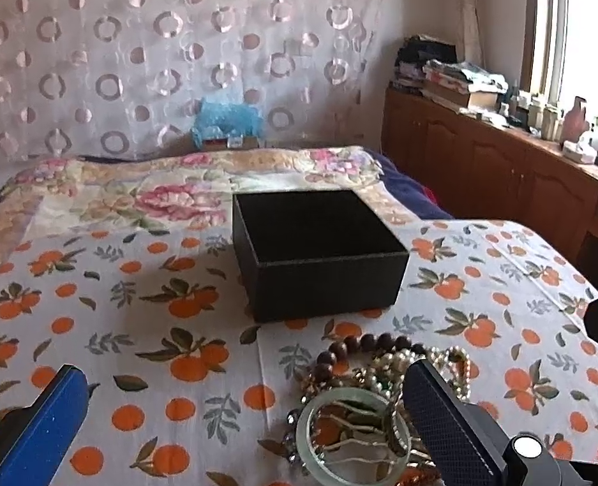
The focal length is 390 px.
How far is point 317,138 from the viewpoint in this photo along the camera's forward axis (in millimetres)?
2199

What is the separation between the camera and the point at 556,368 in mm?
281

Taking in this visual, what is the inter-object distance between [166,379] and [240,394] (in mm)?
52

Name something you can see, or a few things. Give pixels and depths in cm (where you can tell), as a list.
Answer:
- pale green jade bangle (351, 439)
- floral quilt (182, 191): 121.5 cm
- brown wooden bead bracelet (364, 345)

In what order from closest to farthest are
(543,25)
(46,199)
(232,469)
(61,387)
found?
(61,387) < (232,469) < (46,199) < (543,25)

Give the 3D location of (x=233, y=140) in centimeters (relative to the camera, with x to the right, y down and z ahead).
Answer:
(-31.9, -51.8, 191.5)

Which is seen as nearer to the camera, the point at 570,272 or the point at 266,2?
the point at 570,272

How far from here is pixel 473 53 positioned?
1.879 meters

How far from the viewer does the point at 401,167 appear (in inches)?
87.55

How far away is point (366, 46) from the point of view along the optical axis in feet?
6.768

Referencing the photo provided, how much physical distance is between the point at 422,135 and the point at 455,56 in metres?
0.559

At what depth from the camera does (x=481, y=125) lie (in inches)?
62.21

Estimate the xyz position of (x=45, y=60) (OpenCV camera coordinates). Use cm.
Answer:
(-127.2, -97.3, 156.4)

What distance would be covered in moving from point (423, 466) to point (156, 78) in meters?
2.082

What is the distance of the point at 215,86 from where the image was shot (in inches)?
78.02

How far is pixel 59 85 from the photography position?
1.657m

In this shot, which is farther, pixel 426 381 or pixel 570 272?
pixel 570 272

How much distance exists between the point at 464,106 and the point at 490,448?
6.334ft
